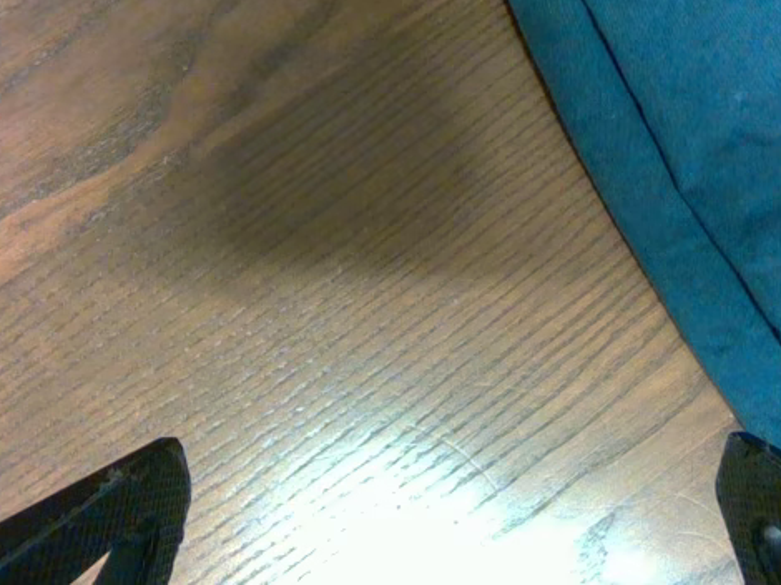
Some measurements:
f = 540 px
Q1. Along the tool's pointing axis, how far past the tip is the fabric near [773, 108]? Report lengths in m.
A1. 0.118m or so.

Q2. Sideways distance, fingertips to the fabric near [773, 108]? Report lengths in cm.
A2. Estimate: 10.9cm to the right.

